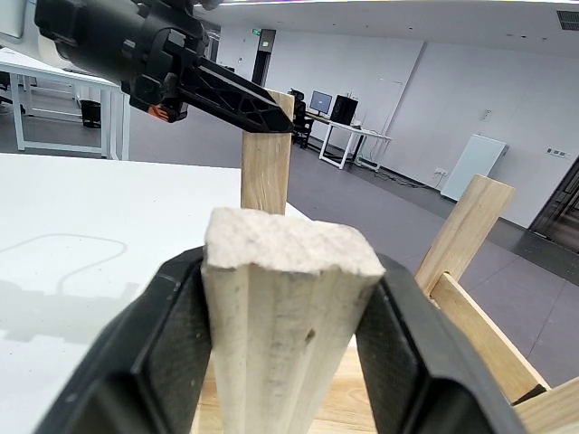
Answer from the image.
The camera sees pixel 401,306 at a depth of 0.06 m.
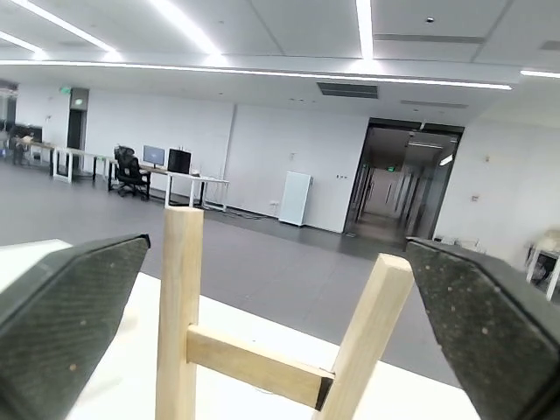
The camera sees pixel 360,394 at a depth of 0.16 m.
